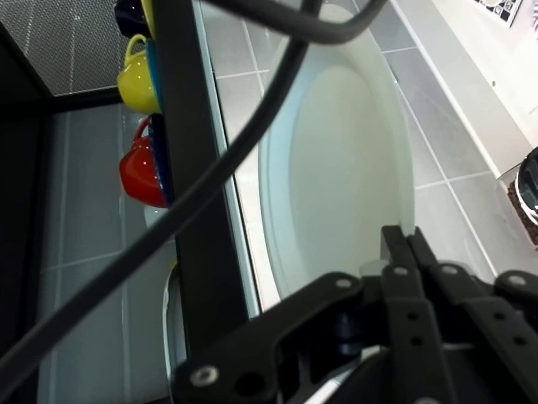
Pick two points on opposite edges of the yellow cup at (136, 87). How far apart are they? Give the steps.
Actual size ≈ 10.4 cm
Opposite edges: (128, 44), (141, 113)
Size in the image = √((141 − 128)² + (113 − 44)²) = 70 px
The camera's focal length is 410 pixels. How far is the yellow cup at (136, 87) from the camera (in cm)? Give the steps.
Distance from the camera = focal length × actual size / size in the image = 410 × 10.4 / 70 = 60.9 cm
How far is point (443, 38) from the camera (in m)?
1.054
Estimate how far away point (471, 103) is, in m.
0.934
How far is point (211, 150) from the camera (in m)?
0.419
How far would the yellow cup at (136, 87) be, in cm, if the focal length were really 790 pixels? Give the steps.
Distance from the camera = focal length × actual size / size in the image = 790 × 10.4 / 70 = 117.4 cm
